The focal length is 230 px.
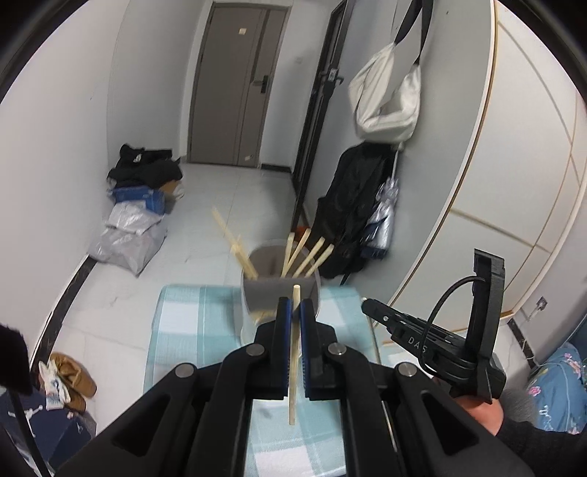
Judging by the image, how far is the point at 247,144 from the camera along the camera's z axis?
232.9 centimetres

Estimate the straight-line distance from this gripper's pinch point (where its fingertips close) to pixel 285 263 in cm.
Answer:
18.9

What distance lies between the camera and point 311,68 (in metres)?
1.823

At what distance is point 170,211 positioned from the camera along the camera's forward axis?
1430 millimetres

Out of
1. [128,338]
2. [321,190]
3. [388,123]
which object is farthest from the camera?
[321,190]

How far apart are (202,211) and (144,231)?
0.561 meters

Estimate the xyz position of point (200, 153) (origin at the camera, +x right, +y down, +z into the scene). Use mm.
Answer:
(-1069, -1127, 2300)

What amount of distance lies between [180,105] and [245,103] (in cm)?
72.1

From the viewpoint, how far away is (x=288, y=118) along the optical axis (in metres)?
2.185

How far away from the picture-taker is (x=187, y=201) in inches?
62.42

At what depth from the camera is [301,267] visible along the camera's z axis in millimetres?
337

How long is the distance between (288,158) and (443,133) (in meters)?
2.280

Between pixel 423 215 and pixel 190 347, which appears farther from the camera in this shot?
pixel 423 215

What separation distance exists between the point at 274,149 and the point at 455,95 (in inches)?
90.63

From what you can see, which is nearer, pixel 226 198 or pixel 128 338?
pixel 128 338

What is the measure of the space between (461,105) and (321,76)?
2.477 feet

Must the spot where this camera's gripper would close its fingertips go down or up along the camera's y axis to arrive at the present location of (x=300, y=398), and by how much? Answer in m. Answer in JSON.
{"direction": "down", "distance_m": 0.201}

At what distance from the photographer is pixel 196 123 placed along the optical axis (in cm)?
206.9

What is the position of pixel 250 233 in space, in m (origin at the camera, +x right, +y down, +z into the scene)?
(-0.269, -0.109, 1.422)

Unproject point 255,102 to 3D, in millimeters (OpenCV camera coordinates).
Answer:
(-398, -1584, 2030)

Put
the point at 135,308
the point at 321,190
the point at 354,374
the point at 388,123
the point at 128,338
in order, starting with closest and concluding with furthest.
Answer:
the point at 354,374 < the point at 388,123 < the point at 128,338 < the point at 135,308 < the point at 321,190

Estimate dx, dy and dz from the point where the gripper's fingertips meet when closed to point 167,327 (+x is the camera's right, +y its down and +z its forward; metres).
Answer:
(-0.231, 0.106, 0.223)

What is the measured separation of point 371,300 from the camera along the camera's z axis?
0.250 m

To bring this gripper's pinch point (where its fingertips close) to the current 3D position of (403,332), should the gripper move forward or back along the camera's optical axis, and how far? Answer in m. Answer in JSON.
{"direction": "forward", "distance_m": 0.043}

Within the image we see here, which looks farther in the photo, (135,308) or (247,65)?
(247,65)

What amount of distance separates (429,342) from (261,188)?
6.767 ft

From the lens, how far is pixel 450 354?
131 millimetres
